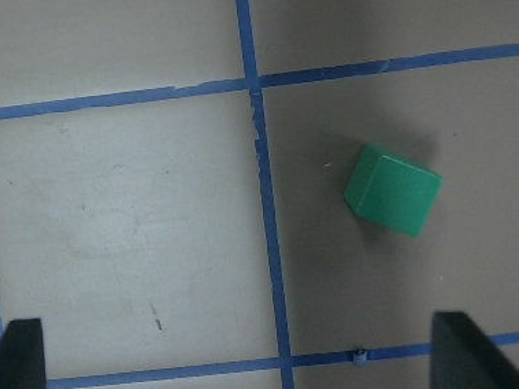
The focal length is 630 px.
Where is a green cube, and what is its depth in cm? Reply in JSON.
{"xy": [390, 191], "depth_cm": 46.2}
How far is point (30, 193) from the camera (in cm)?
52.9
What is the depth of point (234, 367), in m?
0.54
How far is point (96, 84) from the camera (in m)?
0.52
